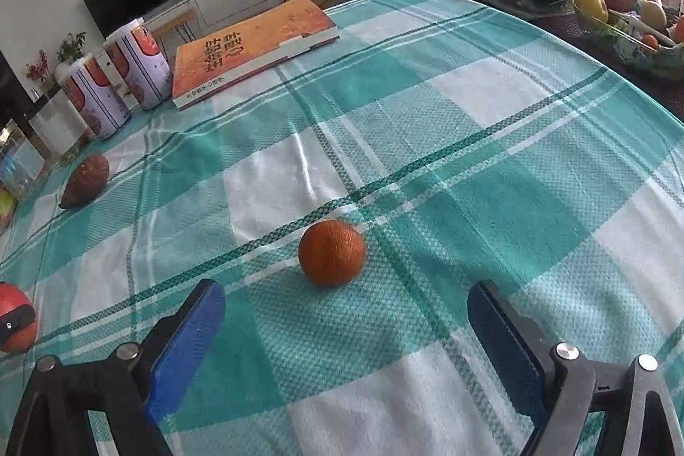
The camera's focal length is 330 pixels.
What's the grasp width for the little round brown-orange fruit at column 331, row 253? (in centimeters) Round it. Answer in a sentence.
A grasp on the little round brown-orange fruit at column 331, row 253 requires a jaw opening of about 3 centimeters.

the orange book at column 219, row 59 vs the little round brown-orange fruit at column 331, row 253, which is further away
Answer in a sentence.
Of the two, the orange book at column 219, row 59 and the little round brown-orange fruit at column 331, row 253, the farther is the orange book.

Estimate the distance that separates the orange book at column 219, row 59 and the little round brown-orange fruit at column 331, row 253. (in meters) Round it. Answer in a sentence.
In the real scene, the orange book at column 219, row 59 and the little round brown-orange fruit at column 331, row 253 are separated by 0.31 meters, point to point.

